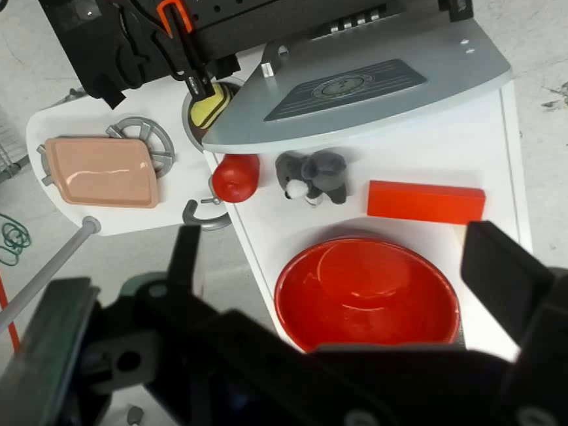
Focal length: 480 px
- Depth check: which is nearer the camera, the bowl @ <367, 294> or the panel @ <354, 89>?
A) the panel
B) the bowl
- A
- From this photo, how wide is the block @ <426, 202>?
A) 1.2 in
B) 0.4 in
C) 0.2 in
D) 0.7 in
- A
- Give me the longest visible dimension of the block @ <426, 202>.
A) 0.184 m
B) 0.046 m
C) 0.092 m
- C
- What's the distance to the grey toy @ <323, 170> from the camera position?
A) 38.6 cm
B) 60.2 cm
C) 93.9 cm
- A
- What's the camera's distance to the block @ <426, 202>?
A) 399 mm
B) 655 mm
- A
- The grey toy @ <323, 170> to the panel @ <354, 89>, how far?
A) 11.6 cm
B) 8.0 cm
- B
